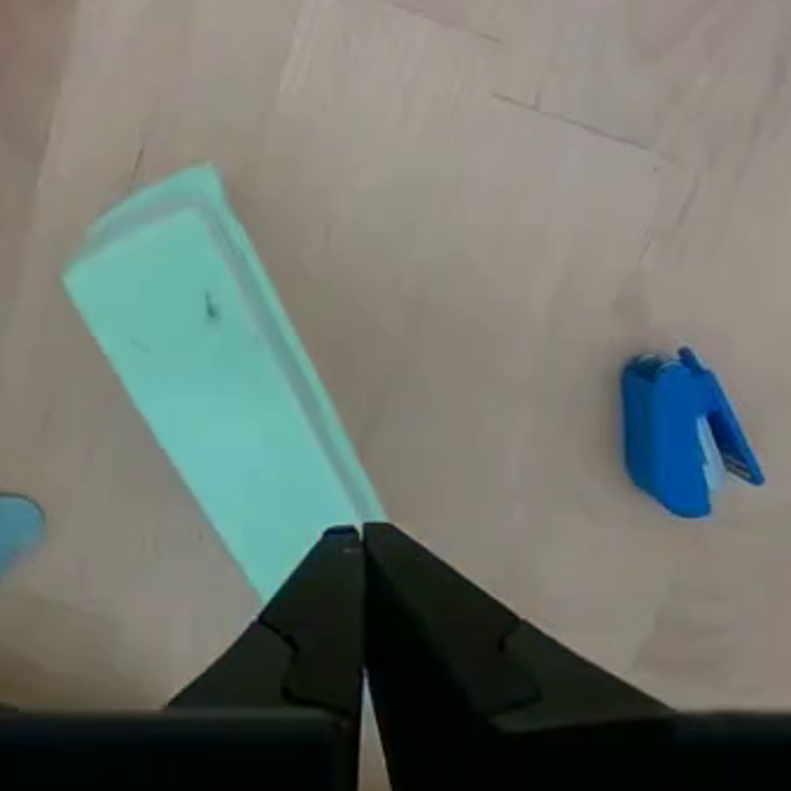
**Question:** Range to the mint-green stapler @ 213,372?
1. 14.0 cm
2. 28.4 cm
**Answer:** 1

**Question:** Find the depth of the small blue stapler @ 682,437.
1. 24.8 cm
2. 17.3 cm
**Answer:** 2

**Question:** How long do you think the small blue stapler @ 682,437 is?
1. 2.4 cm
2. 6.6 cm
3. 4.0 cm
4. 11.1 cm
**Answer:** 3

